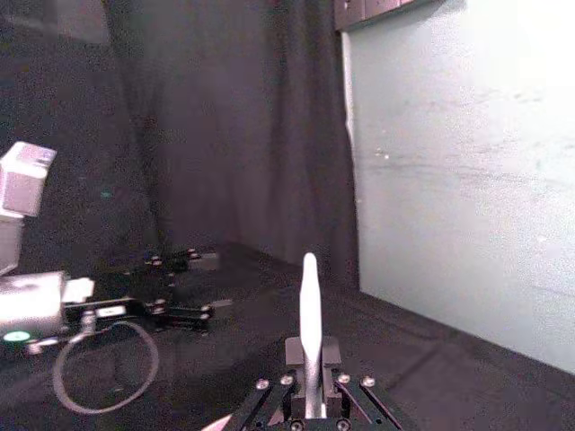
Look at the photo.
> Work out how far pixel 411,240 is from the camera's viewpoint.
821 mm
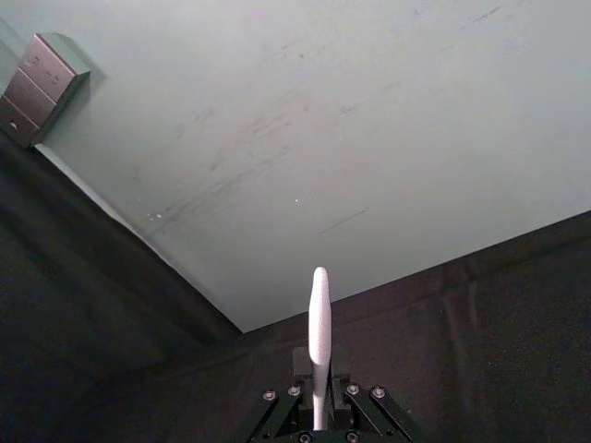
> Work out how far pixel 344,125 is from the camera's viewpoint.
639 mm
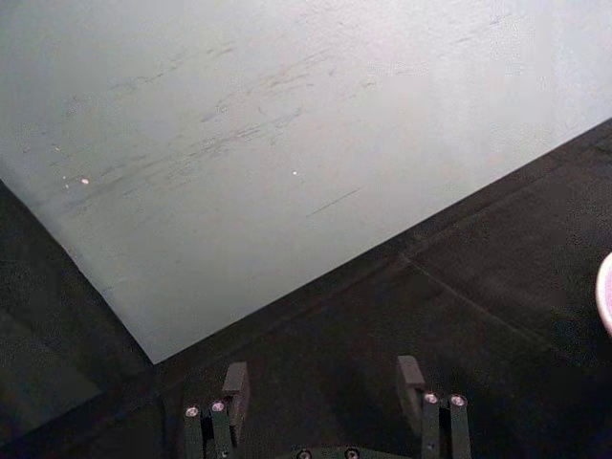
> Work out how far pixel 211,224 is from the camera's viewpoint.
694 mm
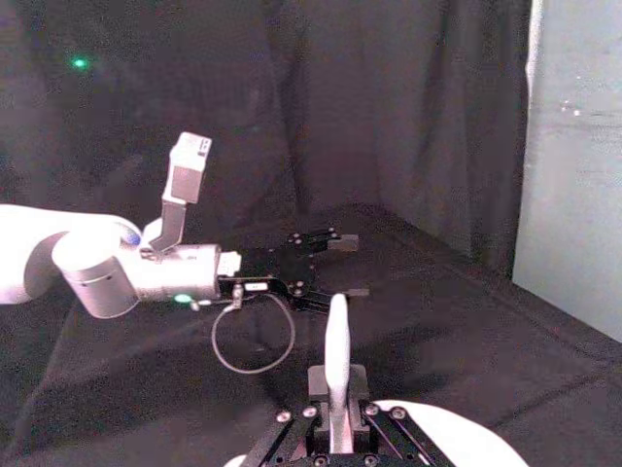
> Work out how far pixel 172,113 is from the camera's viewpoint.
729 mm
